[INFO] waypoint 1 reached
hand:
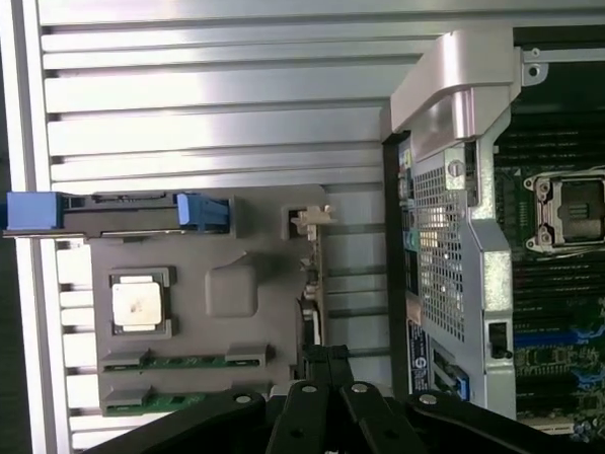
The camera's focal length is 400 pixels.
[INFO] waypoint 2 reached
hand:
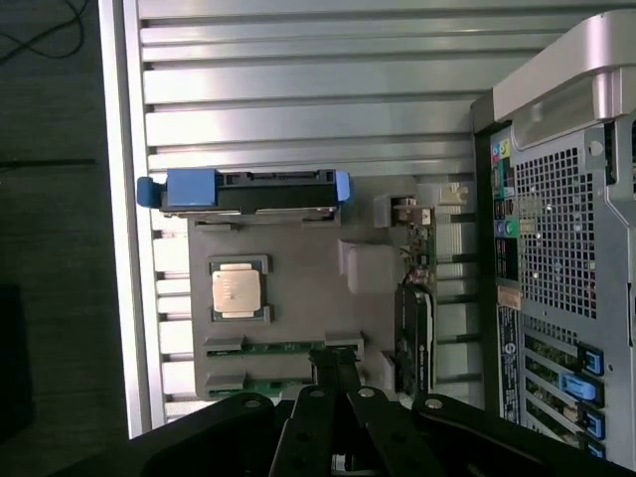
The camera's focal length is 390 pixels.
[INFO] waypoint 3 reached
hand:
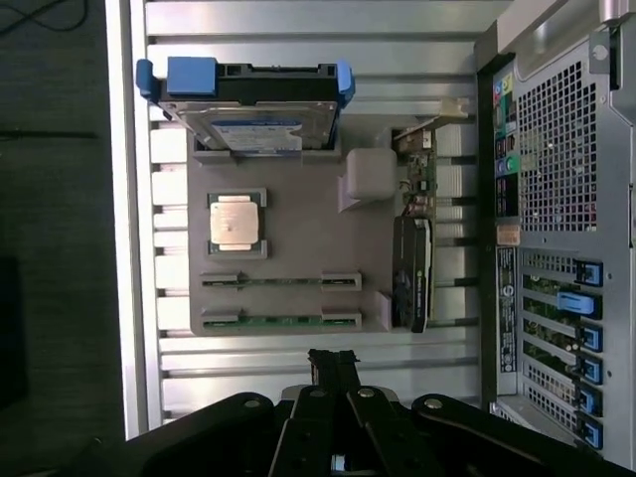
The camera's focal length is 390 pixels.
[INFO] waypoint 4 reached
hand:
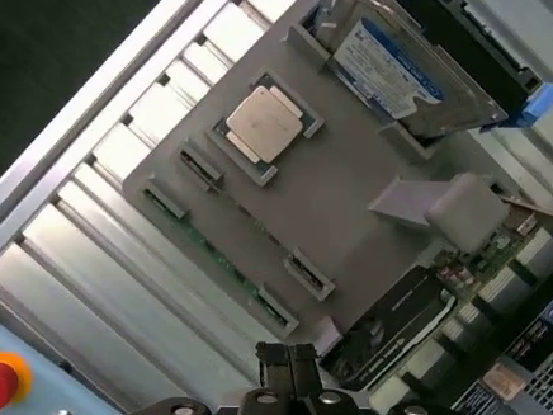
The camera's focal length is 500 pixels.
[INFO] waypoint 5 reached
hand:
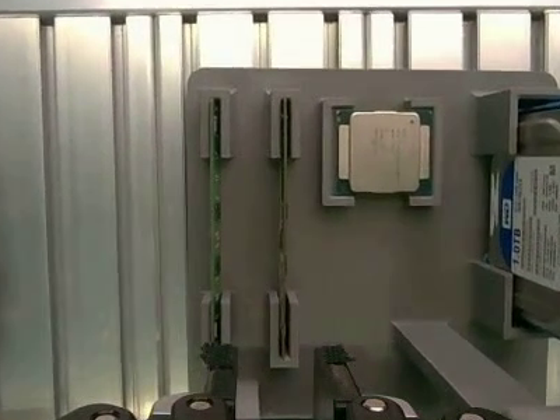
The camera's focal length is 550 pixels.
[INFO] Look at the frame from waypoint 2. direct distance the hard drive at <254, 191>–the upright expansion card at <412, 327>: 17 cm.
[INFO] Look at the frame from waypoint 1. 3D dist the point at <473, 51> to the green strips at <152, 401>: 37 cm.
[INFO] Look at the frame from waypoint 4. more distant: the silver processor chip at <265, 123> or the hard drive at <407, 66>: The silver processor chip.
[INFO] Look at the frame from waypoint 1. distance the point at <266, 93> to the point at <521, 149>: 24 cm.
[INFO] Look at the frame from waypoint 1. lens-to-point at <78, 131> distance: 38 cm.
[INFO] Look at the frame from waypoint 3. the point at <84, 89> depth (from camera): 120 cm.
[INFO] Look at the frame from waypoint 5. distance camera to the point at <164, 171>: 31 cm.
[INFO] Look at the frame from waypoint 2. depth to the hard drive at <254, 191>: 22 cm.
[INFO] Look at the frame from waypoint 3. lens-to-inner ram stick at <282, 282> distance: 37 cm.
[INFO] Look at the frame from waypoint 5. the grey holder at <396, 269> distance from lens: 32 cm.
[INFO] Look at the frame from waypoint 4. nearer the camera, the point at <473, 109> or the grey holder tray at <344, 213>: The point at <473, 109>.
